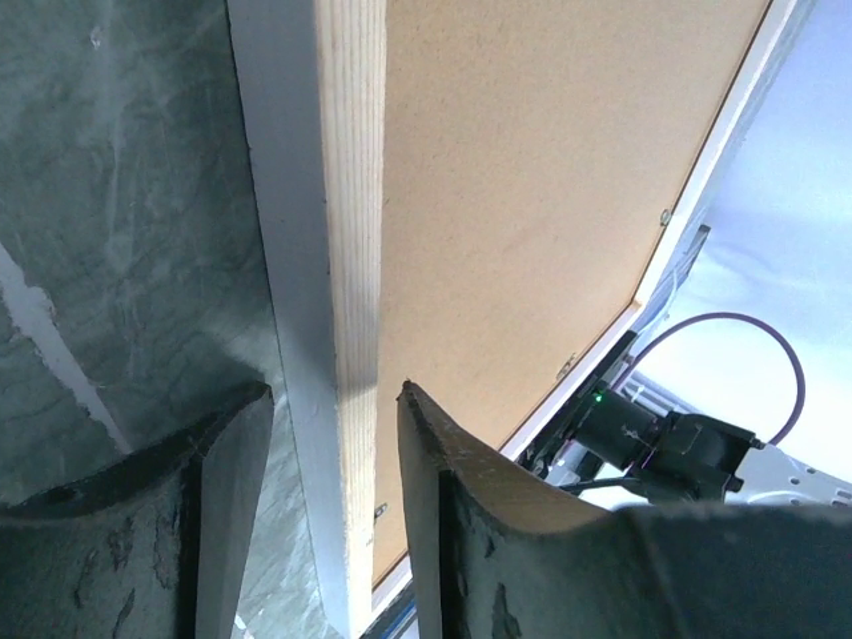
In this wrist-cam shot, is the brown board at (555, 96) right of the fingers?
yes
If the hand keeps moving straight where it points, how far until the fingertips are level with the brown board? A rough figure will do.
0.09 m
